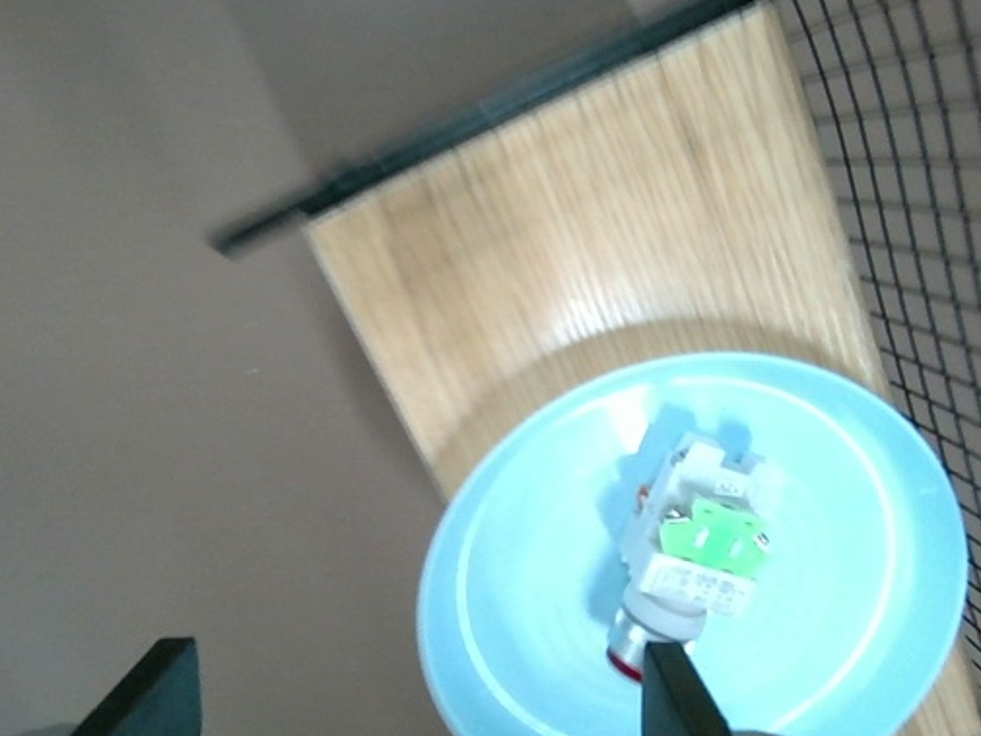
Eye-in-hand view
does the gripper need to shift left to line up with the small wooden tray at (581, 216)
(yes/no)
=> no
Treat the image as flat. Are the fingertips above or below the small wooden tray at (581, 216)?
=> below
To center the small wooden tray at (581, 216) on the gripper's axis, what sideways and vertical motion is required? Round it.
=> 5 centimetres to the right, 11 centimetres up
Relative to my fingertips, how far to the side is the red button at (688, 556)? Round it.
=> 8 centimetres to the right
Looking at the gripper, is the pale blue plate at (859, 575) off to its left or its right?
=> right
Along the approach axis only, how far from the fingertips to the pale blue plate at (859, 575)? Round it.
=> about 10 centimetres
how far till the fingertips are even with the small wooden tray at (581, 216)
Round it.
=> about 8 centimetres
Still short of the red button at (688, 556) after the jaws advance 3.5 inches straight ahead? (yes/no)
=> no
